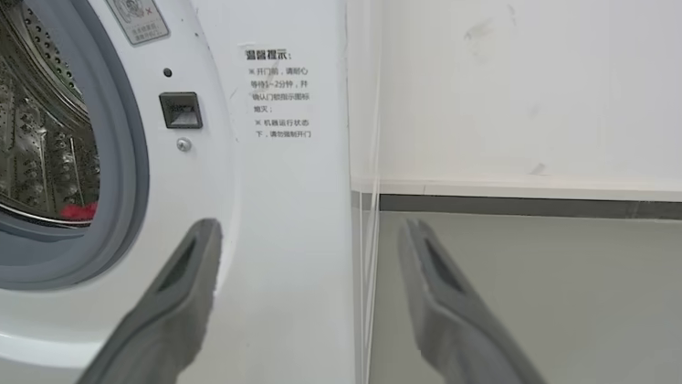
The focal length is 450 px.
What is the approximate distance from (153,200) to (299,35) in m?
0.161

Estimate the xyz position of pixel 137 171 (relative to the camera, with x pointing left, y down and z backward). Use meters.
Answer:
(0.134, -0.014, -0.286)

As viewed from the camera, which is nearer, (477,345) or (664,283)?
(477,345)

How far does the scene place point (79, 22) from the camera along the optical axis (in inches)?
9.16

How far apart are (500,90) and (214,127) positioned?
66.4 cm

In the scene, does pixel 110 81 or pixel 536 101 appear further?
pixel 536 101

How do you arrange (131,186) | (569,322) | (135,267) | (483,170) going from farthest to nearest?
(483,170) → (569,322) → (135,267) → (131,186)

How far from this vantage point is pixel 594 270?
80.5cm

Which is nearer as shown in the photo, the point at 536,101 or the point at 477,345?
the point at 477,345

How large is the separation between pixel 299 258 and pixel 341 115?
101 mm

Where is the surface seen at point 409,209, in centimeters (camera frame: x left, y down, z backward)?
(-14.1, 3.6, -96.4)

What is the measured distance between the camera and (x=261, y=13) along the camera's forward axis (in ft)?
0.671

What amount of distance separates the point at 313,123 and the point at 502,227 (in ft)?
2.516

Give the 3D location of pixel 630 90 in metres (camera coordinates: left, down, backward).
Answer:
(-0.473, -0.168, -0.780)

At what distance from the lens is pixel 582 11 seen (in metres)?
0.724

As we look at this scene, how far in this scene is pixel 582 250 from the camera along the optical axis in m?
0.845

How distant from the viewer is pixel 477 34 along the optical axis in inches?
29.94

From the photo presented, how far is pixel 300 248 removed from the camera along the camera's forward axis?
10.98 inches

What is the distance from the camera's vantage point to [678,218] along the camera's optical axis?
0.896m

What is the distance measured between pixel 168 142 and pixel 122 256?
0.118 meters

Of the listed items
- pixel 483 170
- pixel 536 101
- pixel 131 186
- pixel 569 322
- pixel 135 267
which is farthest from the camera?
pixel 483 170

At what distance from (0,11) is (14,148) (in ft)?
0.693

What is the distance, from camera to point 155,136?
0.270 metres
